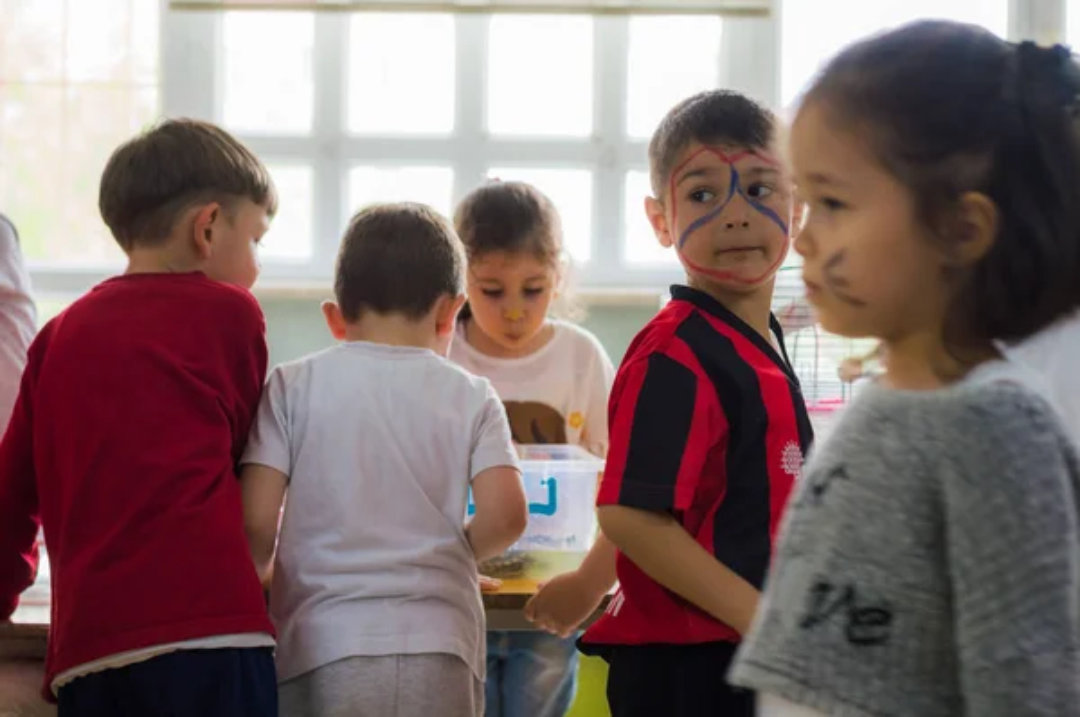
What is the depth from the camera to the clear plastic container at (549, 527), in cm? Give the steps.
Edges: (540, 444), (540, 581)
Physical size across the view: about 20.3 cm
Size in the image = 581 - 444 = 137 px
Focal length: about 1320 px
Depth = focal length * physical size / size in the image = 1320 * 20.3 / 137 = 195.6 cm
